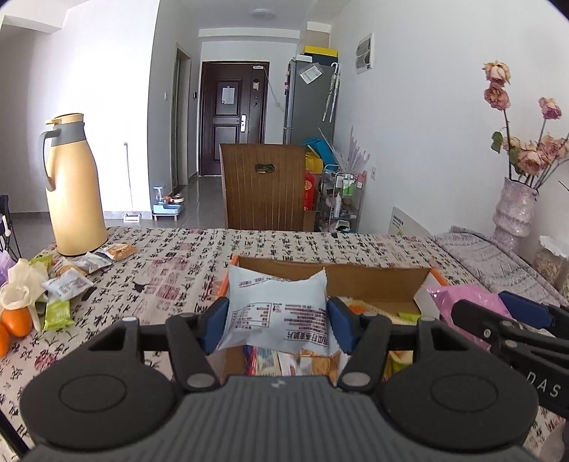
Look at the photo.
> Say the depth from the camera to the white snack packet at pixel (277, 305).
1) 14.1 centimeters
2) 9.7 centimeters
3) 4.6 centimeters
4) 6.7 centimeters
1
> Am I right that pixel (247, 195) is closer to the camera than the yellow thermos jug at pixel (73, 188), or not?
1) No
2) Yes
1
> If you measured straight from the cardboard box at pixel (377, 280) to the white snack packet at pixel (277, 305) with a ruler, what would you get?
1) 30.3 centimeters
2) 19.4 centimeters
1
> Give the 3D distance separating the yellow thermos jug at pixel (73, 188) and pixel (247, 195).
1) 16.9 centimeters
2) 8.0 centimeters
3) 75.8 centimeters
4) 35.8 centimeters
3
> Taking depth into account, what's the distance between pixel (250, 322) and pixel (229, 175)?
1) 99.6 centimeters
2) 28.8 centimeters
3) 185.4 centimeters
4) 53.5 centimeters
1
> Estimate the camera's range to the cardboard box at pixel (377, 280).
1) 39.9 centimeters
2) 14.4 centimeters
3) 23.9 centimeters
1
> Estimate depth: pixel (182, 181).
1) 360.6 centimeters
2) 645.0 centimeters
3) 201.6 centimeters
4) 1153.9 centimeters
1
